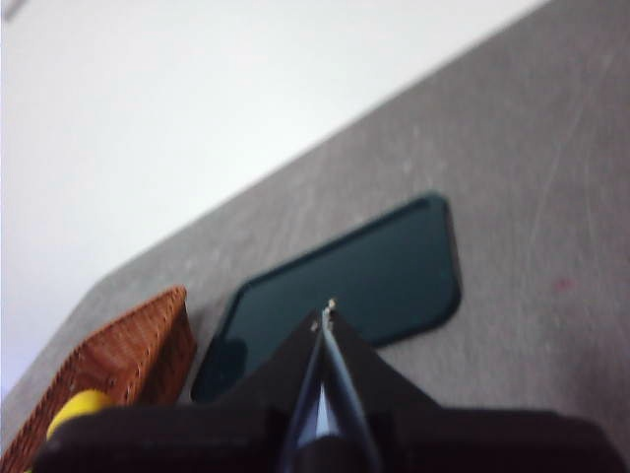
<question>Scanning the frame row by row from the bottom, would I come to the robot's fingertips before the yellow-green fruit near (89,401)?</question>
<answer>No.</answer>
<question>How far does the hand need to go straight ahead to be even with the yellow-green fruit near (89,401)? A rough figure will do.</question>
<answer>19 cm.</answer>
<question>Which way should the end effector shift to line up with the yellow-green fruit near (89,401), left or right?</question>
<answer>Left.</answer>
